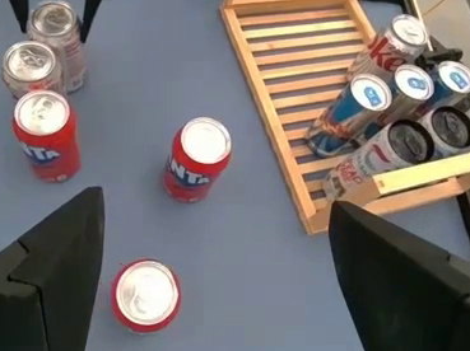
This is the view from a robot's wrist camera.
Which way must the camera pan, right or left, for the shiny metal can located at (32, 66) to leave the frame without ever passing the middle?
right
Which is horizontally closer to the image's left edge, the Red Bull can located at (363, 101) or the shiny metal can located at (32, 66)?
the shiny metal can
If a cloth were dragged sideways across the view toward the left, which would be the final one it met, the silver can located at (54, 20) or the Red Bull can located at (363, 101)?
the silver can
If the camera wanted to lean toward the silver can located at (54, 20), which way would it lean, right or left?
left
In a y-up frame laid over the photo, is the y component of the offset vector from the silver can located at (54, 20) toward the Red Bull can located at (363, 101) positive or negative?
negative
